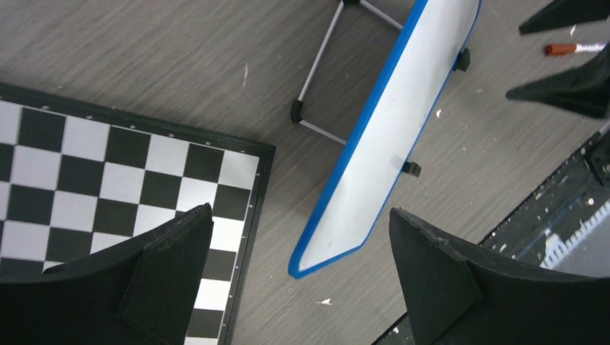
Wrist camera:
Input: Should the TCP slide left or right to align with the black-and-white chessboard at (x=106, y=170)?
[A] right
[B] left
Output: B
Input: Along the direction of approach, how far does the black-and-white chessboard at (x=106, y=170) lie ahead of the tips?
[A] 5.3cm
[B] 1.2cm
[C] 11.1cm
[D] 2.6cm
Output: C
